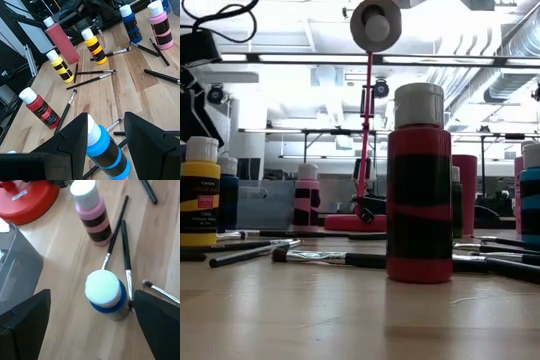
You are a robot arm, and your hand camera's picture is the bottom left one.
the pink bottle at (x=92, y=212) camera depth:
0.186 m
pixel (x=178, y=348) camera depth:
0.067 m
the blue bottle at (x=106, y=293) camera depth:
0.123 m
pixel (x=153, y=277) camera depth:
0.213 m
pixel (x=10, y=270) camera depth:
0.195 m
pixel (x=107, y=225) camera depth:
0.217 m
